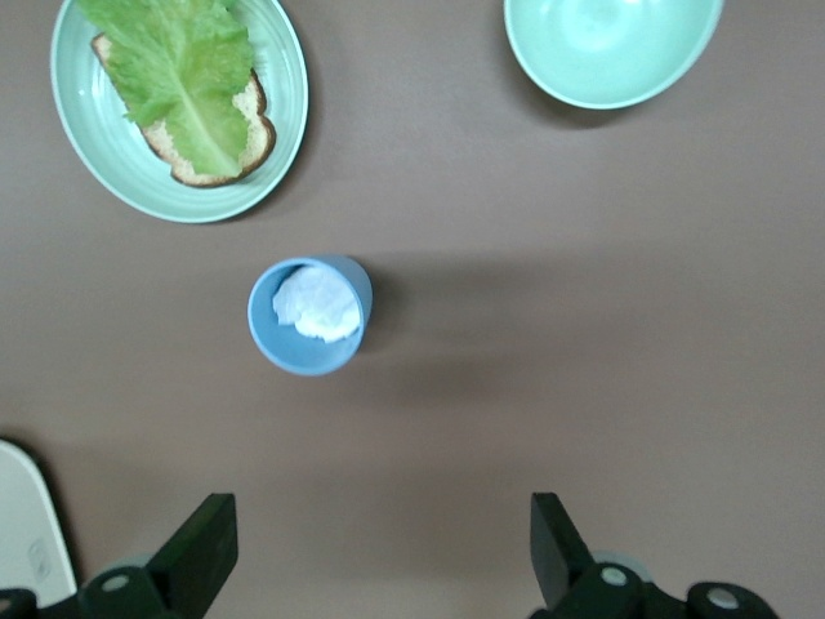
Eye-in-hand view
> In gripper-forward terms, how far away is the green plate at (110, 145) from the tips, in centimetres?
Looks like 25 centimetres.
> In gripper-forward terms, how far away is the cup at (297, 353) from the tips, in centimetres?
Looks like 20 centimetres.
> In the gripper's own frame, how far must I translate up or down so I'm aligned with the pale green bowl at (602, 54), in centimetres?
Move 23 centimetres up.
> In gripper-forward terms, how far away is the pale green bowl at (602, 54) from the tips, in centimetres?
Looks like 22 centimetres.
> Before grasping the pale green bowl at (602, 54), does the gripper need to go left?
No.
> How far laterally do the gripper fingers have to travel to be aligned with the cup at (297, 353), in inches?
Close to 3 inches left.
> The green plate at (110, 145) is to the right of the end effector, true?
No.
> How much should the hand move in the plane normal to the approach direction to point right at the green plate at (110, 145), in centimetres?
Move 24 centimetres left and 18 centimetres up.
